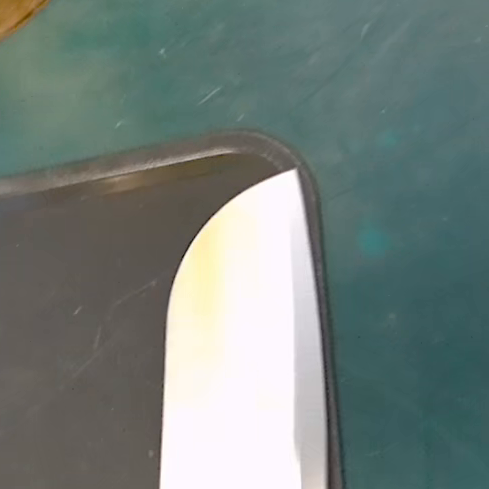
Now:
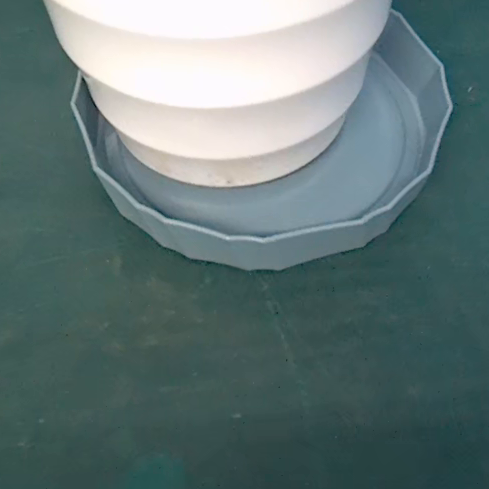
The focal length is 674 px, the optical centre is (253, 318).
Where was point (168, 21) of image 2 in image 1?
out of view
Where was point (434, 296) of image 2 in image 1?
out of view
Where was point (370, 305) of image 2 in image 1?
out of view
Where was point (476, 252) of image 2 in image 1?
out of view
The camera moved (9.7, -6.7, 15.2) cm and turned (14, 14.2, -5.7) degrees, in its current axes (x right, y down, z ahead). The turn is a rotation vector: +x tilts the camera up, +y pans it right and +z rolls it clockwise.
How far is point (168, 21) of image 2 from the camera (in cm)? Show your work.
Same point in image 1: out of view, so can't triangulate
Depth ≈ 16.8 cm
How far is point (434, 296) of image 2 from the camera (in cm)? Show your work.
Same point in image 1: out of view, so can't triangulate
Depth ≈ 23.3 cm
